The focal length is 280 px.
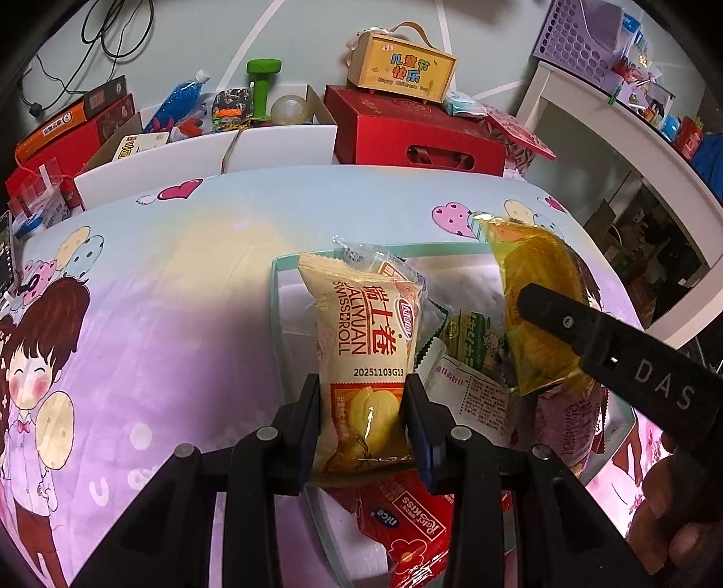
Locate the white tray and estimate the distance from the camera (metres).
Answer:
(277, 308), 0.187 metres

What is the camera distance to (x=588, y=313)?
0.085 metres

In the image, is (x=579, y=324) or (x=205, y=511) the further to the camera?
(x=579, y=324)

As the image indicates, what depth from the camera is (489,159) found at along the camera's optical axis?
17.85 inches

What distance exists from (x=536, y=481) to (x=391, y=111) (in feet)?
1.707

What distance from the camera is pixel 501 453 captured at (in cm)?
7.0

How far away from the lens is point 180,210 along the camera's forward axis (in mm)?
234

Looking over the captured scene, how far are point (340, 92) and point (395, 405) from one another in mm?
567

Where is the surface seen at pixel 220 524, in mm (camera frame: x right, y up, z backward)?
(-81, -124, -111)

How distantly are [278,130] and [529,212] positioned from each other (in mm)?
374

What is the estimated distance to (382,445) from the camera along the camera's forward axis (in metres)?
0.096

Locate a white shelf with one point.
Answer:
(632, 126)

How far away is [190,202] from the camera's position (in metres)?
0.242

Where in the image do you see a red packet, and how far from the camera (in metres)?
(406, 528), 0.096 metres

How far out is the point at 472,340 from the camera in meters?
0.181

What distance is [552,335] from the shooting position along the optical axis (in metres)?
0.104

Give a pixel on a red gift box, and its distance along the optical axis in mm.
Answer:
(415, 132), 386 mm

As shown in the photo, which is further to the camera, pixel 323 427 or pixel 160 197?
pixel 160 197

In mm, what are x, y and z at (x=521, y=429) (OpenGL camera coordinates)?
(113, -83, -158)

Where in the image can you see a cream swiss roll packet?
(361, 343)

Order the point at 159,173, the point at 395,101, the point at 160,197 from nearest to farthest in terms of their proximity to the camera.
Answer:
1. the point at 160,197
2. the point at 159,173
3. the point at 395,101

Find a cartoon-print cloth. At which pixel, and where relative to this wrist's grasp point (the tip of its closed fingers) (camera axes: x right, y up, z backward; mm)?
(135, 317), offset (-177, 30, -36)

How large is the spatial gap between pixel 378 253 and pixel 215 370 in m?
0.134
